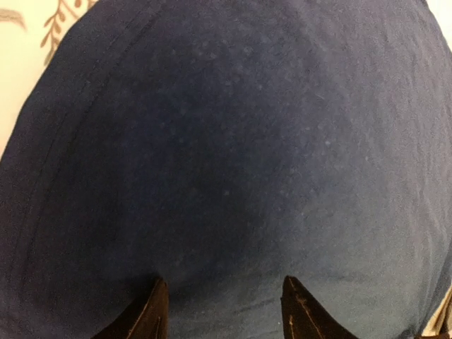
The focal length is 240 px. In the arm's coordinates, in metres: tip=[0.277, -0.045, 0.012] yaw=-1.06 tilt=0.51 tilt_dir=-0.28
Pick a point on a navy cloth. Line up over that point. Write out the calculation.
Navy cloth: at (222, 147)
Going straight down, the gripper lands at: (215, 276)
Offset right in the image ≈ 0.003 m
Offset up in the image ≈ 0.059 m
Image right, in the arm's axes = (cos(yaw), sin(yaw)) = (cos(-1.06), sin(-1.06)) = (0.489, -0.872)
Image up, in the arm's axes = (-sin(yaw), cos(yaw)) = (0.872, 0.489)
Move = offset right * image right + offset up * image up = 0.003 * (0.489, -0.872) + 0.059 * (0.872, 0.489) = (0.053, 0.026) m
Goal = tip + move = (0.277, -0.045) + (0.053, 0.026) = (0.330, -0.019) m
Distance to move = sqrt(0.053^2 + 0.026^2) = 0.059 m
Already lined up (within 0.02 m)? 0.059 >= 0.02, so no
